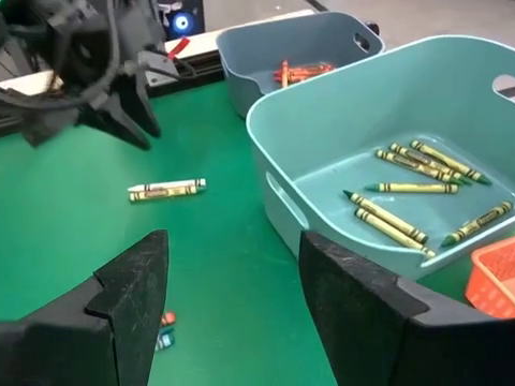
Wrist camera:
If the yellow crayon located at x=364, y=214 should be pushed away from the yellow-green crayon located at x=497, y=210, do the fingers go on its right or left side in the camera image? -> right
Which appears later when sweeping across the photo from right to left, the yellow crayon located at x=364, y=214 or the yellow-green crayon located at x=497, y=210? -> the yellow crayon
